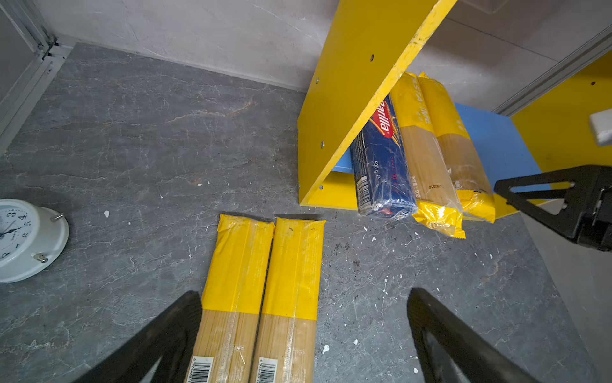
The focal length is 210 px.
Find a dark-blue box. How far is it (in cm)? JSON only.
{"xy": [385, 194], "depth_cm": 25.1}
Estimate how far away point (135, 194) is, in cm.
33.9
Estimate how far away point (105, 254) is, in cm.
29.7
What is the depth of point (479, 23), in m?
0.472
